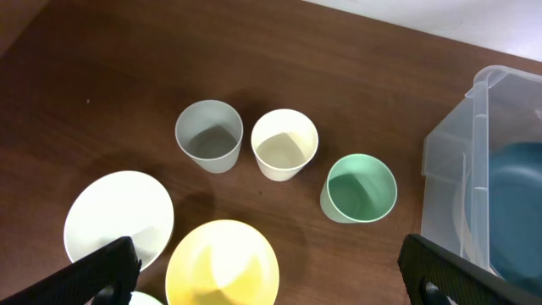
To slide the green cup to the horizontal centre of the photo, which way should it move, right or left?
left
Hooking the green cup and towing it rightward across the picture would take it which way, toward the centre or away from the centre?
away from the centre
